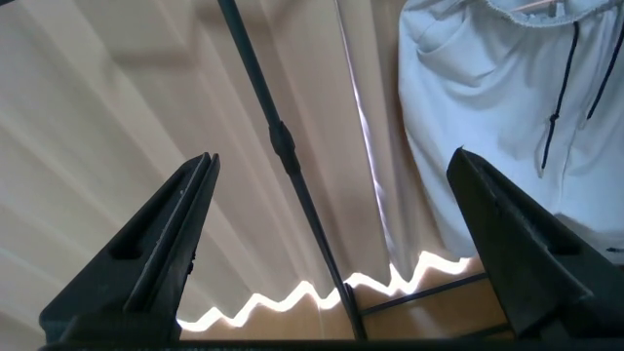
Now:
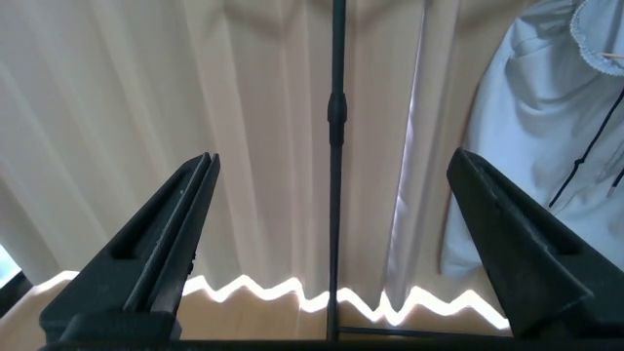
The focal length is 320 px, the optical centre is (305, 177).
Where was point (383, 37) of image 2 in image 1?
[303, 38]
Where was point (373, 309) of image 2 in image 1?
[387, 284]
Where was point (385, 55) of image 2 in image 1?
[312, 54]
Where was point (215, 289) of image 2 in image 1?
[232, 316]
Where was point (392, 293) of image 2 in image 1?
[398, 266]
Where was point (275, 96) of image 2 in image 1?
[215, 130]
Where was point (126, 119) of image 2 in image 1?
[71, 202]
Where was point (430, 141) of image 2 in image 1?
[387, 124]
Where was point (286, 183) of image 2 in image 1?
[260, 205]
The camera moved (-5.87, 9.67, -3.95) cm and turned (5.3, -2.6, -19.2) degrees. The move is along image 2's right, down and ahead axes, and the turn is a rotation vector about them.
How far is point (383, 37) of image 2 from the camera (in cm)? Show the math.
Same point in image 1: (303, 38)
Lens distortion: small
Without the rotation = (303, 38) rotated by (-5.3, 2.6, 19.2) degrees = (357, 80)
Disparity in y = 80 − 37 = 43 px
Pixels from centre = 80 − 177 = -97 px
Depth = (focal length × move down − pixels from centre × move ahead) / disparity = (320 × 9.67 − (-97) × (-3.95)) / 43 = (3094.4 − 383.15) / 43 = 2711.25 / 43 = 63.1 cm
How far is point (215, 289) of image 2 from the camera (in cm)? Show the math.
Same point in image 1: (232, 316)
Lens distortion: small
Without the rotation = (232, 316) rotated by (-5.3, 2.6, 19.2) degrees = (197, 319)
Disparity in y = 319 − 289 = 30 px
Pixels from centre = 319 − 177 = 142 px
Depth = (focal length × move down − pixels from centre × move ahead) / disparity = (320 × 9.67 − 142 × (-3.95)) / 30 = (3094.4 − (-560.9)) / 30 = 3655.3 / 30 = 121.8 cm
